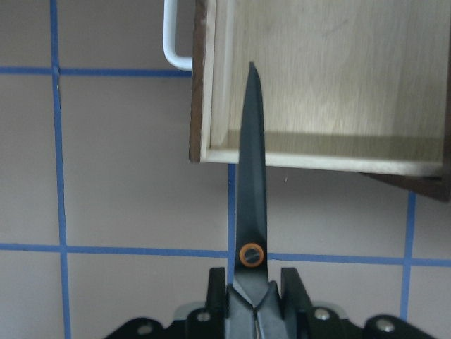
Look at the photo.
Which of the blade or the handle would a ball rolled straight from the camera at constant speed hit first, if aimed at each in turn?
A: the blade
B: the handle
A: the blade

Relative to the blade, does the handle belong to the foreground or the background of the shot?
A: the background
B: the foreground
A: the background

